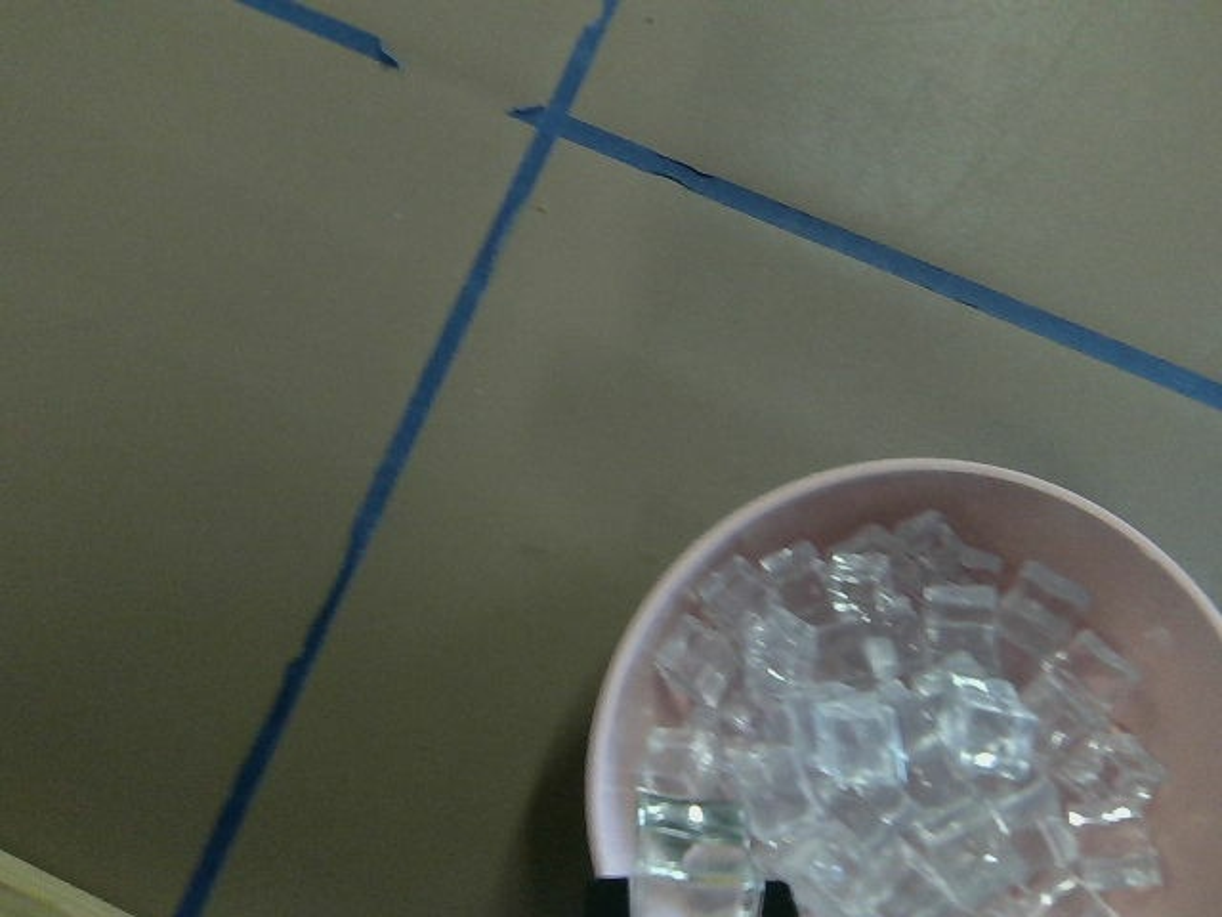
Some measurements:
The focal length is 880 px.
Prompt: Would a ruler show the small glassy ice cube at (860, 749) as wider than 2 in? True or false?
Response: false

Prompt: I'd like the distance from the camera to the small glassy ice cube at (860, 749).
Response: 11.7 in

